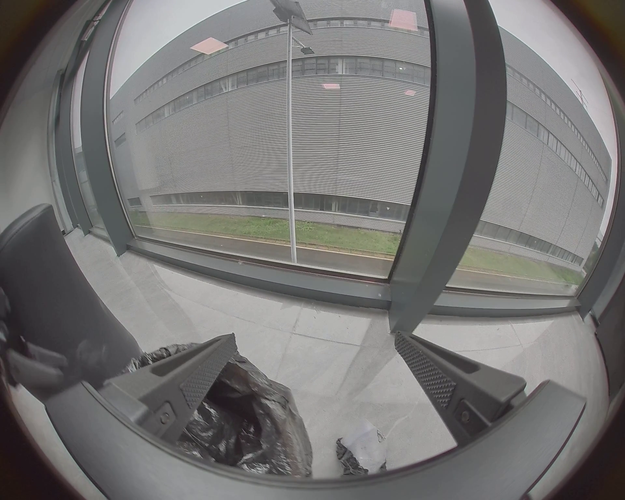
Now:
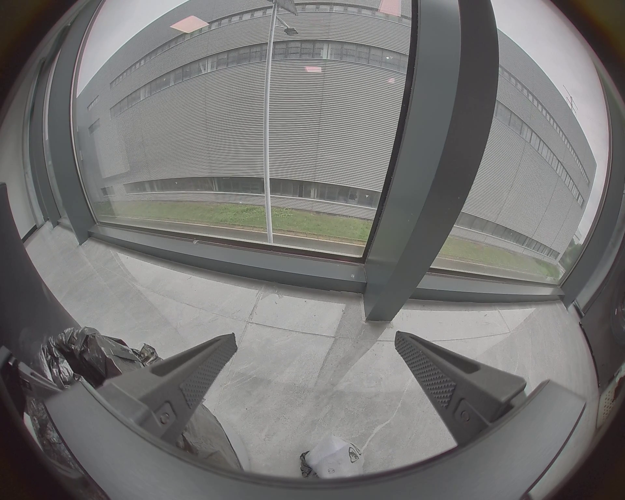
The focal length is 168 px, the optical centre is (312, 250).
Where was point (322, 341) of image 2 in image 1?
[354, 350]
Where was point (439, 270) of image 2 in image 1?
[455, 288]
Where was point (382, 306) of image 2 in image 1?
[404, 321]
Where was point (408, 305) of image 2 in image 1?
[426, 320]
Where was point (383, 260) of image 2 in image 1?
[407, 281]
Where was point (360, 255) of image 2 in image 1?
[386, 275]
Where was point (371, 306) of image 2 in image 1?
[395, 320]
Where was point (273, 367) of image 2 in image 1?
[314, 370]
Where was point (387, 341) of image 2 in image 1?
hidden
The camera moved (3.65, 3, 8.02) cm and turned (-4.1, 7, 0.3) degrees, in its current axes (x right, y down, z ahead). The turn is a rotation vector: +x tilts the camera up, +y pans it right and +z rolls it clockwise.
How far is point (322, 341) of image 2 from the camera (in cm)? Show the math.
Match in image 1: (354, 350)
Lens distortion: too large to triangulate
Depth by eye ≈ 32.0 cm
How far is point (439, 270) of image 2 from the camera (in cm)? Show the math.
Match in image 1: (455, 288)
Lens distortion: too large to triangulate
Depth by eye ≈ 44.4 cm
